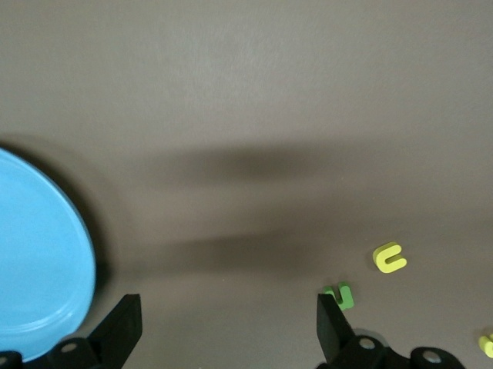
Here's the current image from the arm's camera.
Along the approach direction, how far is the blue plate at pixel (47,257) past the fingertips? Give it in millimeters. I'd say 87 mm.
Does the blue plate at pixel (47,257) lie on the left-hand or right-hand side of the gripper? Going by the photo, left.
